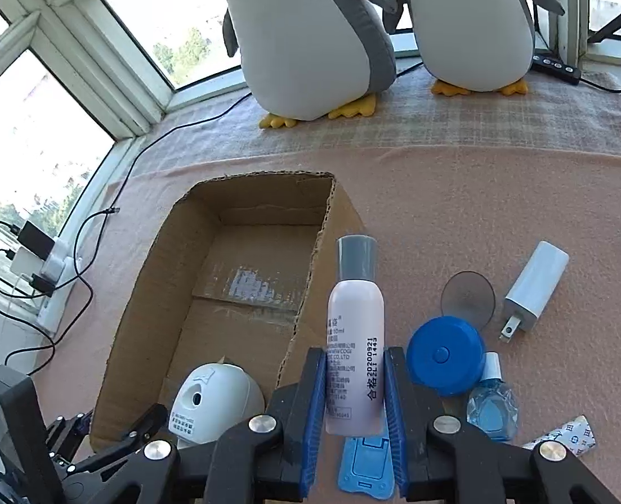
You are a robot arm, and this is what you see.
(1) Give me the direct distance from the point at <417, 249> to the cardboard box at <139, 327>.
Solution: 240 mm.
(2) How much distance lies between the pink felt mat at <606, 384> and the pink spray bottle at <356, 322>, point to point?
Solution: 177 mm.
(3) From where this photo was taken, how far away is the pink felt mat at <606, 384>?
Solution: 142 mm.
